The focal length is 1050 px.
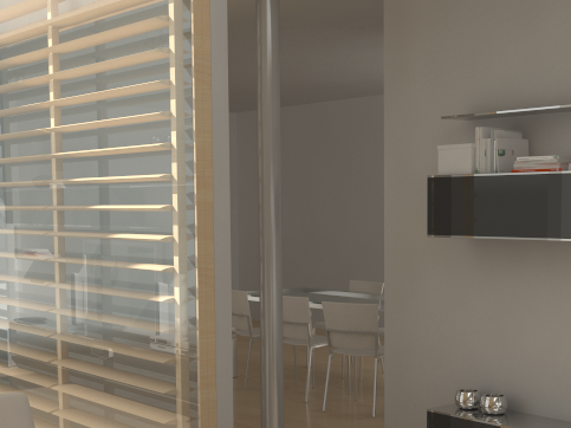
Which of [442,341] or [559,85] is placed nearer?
[559,85]

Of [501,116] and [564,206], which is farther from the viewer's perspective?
[501,116]

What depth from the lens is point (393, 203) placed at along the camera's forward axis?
5.98m

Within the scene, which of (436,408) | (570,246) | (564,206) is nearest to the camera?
(564,206)

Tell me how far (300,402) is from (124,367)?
3.19 meters

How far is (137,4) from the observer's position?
502 centimetres

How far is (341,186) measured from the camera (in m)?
12.2

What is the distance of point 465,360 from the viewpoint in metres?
5.54

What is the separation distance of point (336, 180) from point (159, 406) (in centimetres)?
742

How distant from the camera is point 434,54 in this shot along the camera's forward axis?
5.71 m

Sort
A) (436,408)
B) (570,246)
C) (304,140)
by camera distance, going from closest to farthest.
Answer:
(570,246) → (436,408) → (304,140)

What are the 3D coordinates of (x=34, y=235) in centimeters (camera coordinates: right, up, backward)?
(-111, -10, -470)

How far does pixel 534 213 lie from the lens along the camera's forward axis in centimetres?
478

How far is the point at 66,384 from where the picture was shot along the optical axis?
4.79m

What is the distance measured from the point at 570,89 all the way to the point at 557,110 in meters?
0.14

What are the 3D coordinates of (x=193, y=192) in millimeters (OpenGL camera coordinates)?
(-454, 105, -5202)

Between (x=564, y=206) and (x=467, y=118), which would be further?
(x=467, y=118)

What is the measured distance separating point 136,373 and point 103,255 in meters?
0.59

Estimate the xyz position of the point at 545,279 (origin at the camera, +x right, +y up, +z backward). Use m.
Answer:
(1.28, -0.32, -5.11)

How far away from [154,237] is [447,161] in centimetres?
150

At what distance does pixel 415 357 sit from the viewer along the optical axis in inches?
230

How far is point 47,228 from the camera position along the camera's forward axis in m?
4.74

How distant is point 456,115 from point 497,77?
0.96 ft
